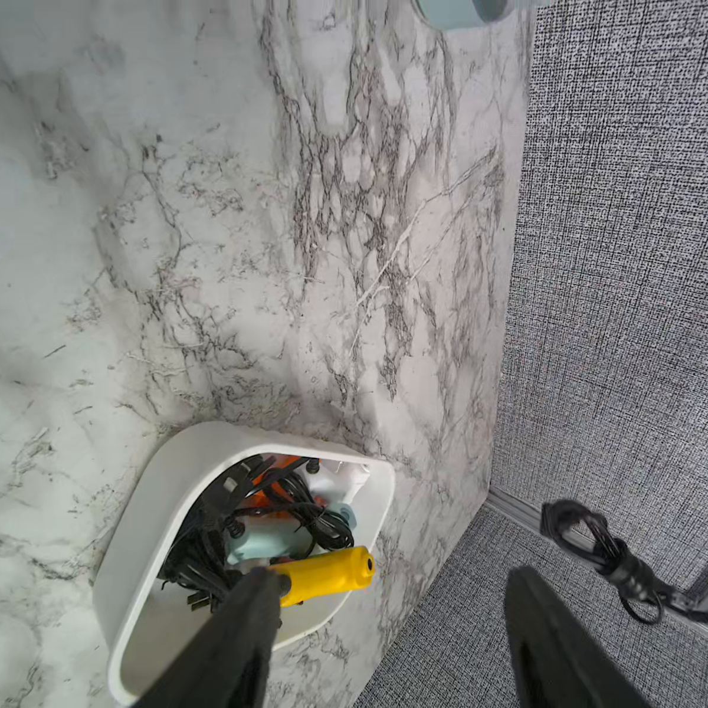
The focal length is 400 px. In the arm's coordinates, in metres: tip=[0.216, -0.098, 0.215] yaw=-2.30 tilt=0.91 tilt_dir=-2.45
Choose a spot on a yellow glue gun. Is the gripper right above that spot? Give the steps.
Yellow glue gun: at (340, 571)
Going straight down, the gripper lands at: (71, 321)
Offset right in the picture ≈ 0.065 m
Offset up in the picture ≈ -0.184 m
Picture right, in the arm's axes = (cos(yaw), sin(yaw)) = (cos(-2.30), sin(-2.30)) = (-0.666, -0.746)
Picture up, in the arm's axes = (-sin(yaw), cos(yaw)) = (0.746, -0.666)
Move = offset right × picture right + offset up × picture up = 0.065 × (-0.666, -0.746) + (-0.184) × (0.746, -0.666) = (-0.181, 0.074) m
New position = tip + move = (0.216, -0.098) + (-0.181, 0.074) = (0.035, -0.024) m
Length of the move = √((-0.181)² + 0.074²) = 0.196 m
Lined up (within 0.02 m)? 0.196 ≥ 0.02, so no
